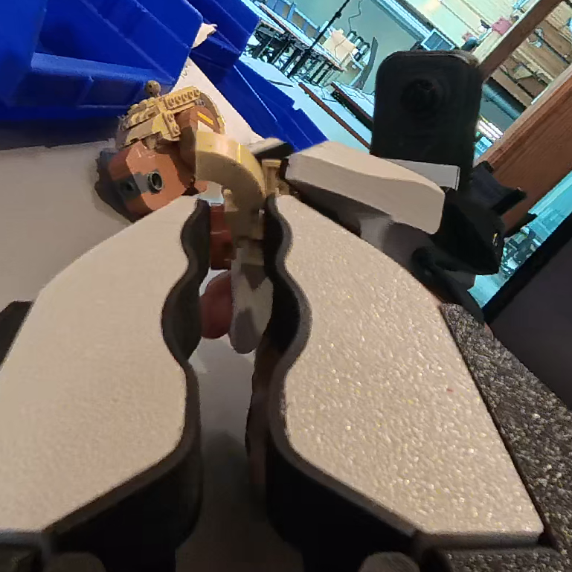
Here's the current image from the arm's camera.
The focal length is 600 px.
Along the camera's viewing axis, the surface at (314, 450) is 7.3 cm out.
From the look of it, the surface at (57, 487) is 6.6 cm from the camera.
Looking through the camera, the surface at (308, 314) is about 9.3 cm away.
The z-distance from the camera to the surface at (283, 518) is 7.8 cm.
The estimated depth of the surface at (211, 244) from the camera is 13.9 cm.
In this photo, of the surface at (426, 202) and the surface at (15, 220), the one closer to the camera is the surface at (426, 202).
